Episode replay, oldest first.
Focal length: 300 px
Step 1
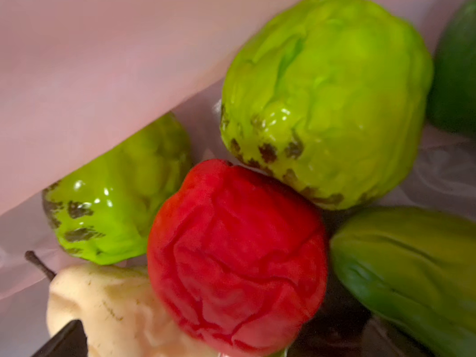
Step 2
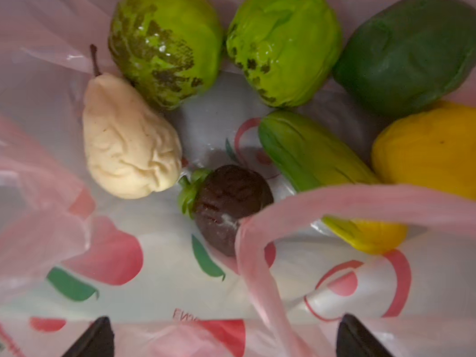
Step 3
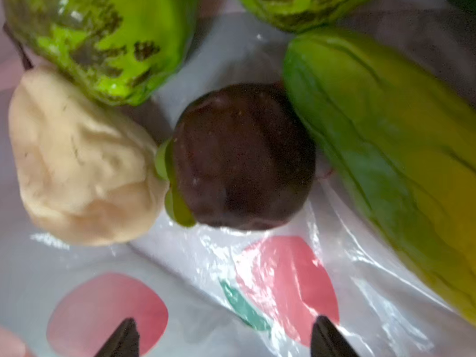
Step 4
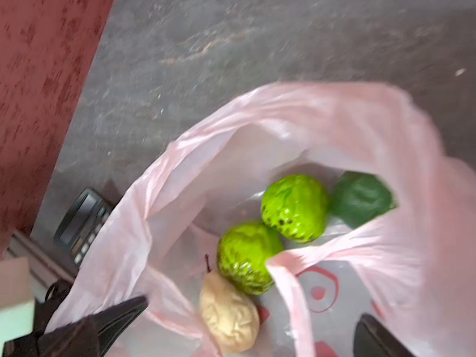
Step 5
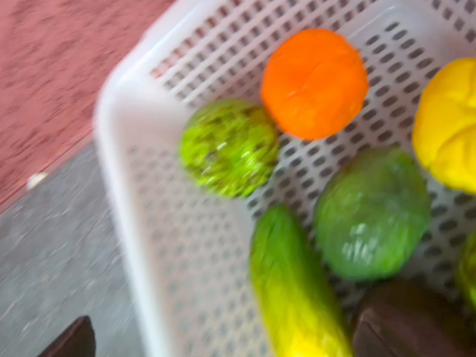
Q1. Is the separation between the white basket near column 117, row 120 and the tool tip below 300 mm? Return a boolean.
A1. True

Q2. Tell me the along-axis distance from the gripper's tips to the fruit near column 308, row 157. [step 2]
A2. It's 116 mm.

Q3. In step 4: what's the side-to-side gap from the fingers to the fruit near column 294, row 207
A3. Looks like 79 mm to the right.

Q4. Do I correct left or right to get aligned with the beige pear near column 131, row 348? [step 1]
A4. From what I can see, left.

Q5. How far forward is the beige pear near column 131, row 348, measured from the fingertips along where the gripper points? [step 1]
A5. Close to 18 mm.

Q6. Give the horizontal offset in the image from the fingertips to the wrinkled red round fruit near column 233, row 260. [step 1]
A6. About 5 mm to the right.

